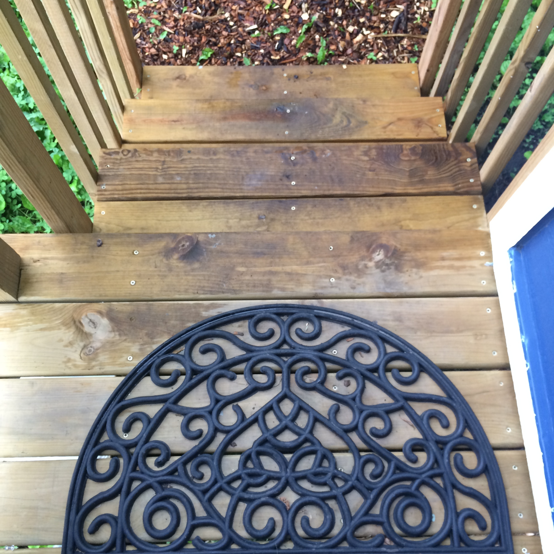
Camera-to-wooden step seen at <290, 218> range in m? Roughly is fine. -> 1.7 meters
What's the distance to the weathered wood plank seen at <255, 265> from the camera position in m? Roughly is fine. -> 1.6 meters
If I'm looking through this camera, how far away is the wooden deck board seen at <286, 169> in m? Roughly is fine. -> 1.8 meters
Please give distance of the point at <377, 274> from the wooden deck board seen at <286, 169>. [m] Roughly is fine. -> 0.3 meters
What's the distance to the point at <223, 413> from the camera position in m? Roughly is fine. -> 1.5 meters
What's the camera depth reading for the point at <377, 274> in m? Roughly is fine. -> 1.6 meters
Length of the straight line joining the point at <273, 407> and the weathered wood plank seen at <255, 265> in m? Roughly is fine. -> 0.3 meters
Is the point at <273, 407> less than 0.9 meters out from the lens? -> no
